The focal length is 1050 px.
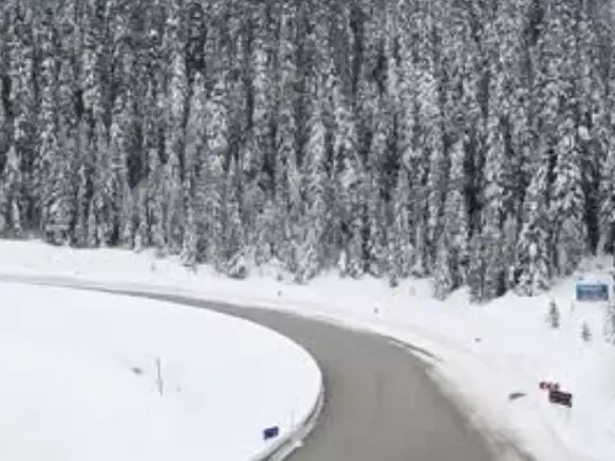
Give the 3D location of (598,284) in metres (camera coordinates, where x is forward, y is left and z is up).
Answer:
(61.73, -17.08, -3.14)

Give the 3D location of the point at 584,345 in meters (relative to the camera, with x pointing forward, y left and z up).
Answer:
(57.69, -15.21, -6.31)

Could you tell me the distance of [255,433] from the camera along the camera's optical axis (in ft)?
148

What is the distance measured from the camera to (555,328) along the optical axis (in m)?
65.1

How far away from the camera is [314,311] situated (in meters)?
79.4

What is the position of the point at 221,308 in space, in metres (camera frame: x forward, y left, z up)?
(78.70, 6.42, -5.83)

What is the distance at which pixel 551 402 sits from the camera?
45.9 m

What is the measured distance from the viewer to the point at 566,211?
79.7m

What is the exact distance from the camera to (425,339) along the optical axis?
2607 inches

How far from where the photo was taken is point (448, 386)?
5284 cm

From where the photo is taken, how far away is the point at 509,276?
7881 centimetres

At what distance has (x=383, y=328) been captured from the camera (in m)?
71.2
